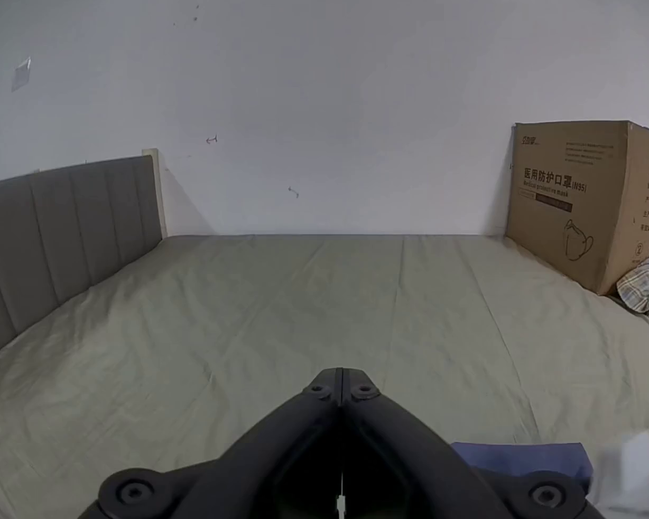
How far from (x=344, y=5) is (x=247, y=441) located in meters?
1.294

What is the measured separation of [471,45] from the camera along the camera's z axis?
0.888 metres

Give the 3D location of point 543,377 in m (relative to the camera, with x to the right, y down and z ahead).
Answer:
(0.356, 0.203, 0.384)

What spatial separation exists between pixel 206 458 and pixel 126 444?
0.380 ft

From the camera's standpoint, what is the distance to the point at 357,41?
92.5 centimetres

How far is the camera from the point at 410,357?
1.562ft

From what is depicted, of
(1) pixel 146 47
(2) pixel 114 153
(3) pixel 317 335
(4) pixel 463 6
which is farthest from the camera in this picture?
(2) pixel 114 153

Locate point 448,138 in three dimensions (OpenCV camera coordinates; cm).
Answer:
(48.5, -47.6, 104.5)

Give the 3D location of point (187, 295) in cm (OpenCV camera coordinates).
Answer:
(-33.4, 9.2, 68.5)

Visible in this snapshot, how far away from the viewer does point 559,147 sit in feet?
2.448

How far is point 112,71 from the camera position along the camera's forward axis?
0.960 m

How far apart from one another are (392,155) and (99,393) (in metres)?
1.133

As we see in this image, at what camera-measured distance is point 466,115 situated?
100.5 cm

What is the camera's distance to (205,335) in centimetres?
53.8

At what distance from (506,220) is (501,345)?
88.6 cm

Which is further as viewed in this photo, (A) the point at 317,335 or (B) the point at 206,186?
(B) the point at 206,186

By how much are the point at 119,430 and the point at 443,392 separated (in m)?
0.465

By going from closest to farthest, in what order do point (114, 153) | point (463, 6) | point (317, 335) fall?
1. point (317, 335)
2. point (463, 6)
3. point (114, 153)

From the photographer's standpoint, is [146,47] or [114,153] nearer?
[146,47]

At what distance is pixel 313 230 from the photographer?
120.0 cm

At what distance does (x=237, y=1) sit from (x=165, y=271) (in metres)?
1.068

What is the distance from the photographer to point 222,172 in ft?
3.710
